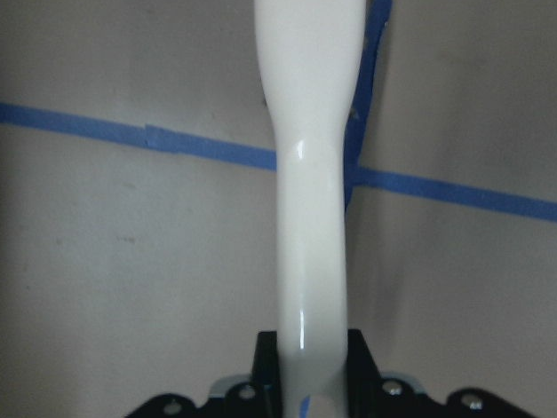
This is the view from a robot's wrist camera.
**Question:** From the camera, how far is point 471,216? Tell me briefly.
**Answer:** The depth of point 471,216 is 21.3 cm.

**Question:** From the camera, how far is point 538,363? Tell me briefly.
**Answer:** The depth of point 538,363 is 22.7 cm.

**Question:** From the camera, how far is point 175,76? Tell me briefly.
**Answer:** The depth of point 175,76 is 19.9 cm.

